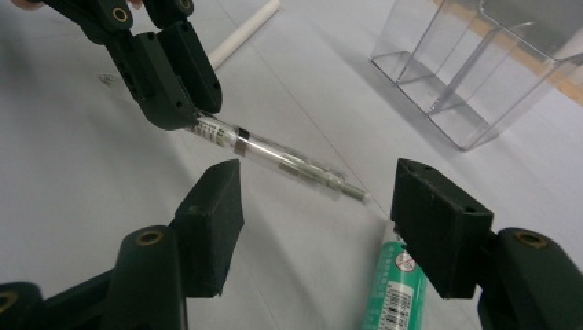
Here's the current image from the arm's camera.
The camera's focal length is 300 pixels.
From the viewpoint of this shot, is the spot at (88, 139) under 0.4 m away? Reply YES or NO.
YES.
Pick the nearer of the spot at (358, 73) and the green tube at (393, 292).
The green tube at (393, 292).
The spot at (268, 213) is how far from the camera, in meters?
Approx. 0.174 m.
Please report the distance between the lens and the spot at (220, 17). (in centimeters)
Approx. 29.1 cm.
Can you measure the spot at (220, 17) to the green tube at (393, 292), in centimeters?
Approx. 28.0 cm.
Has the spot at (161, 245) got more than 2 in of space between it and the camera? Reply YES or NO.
YES.
